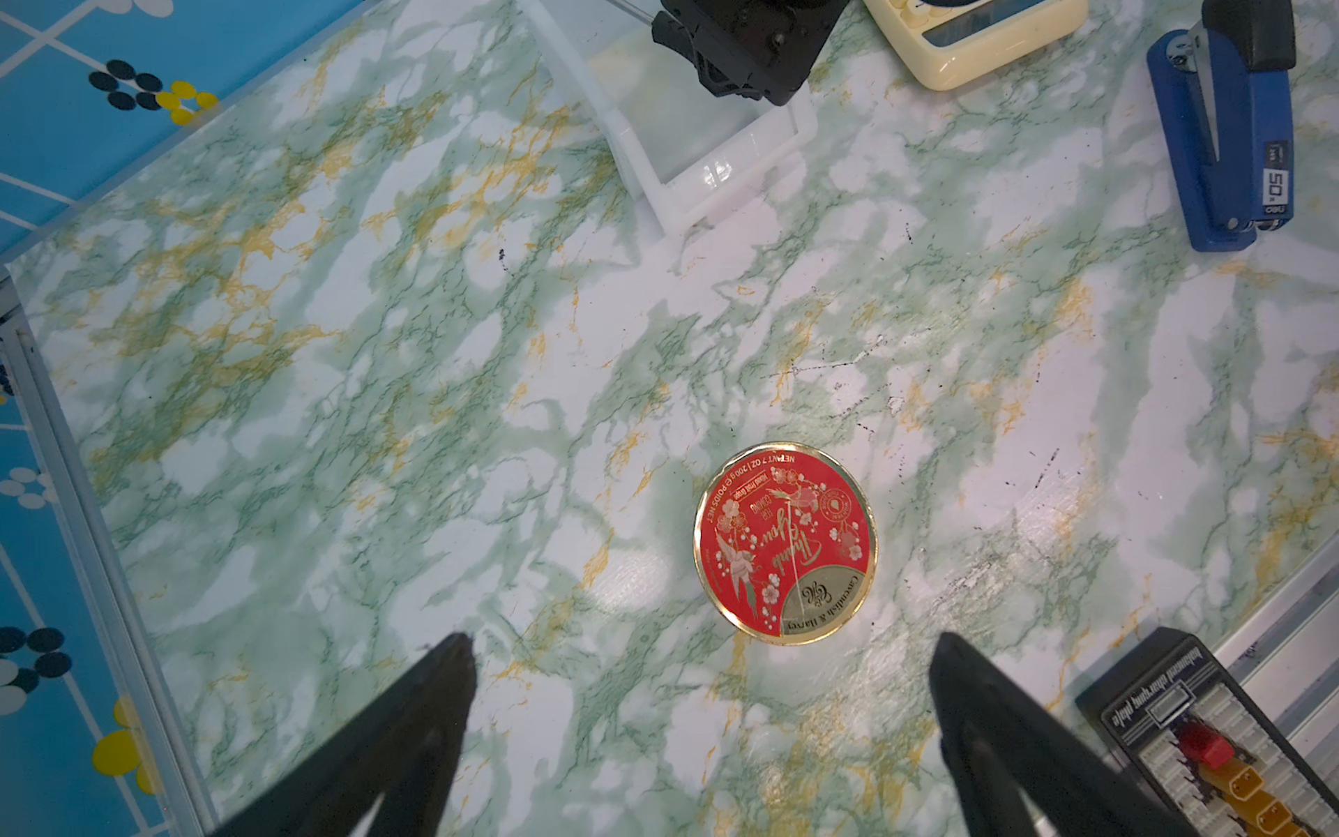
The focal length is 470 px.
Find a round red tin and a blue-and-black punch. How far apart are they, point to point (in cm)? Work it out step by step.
Round red tin: at (783, 530), depth ≈ 25.3 cm
Blue-and-black punch: at (1220, 68), depth ≈ 28.5 cm
Gap in the image plane ≈ 37.5 cm
Depth gap = 28.5 - 25.3 = 3.2 cm
Total distance = sqrt(gap in the image plane^2 + depth gap^2) = sqrt(37.5^2 + 3.2^2) = 37.6 cm
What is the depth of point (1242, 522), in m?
0.271
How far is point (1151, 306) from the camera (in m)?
0.298
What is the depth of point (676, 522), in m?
0.295
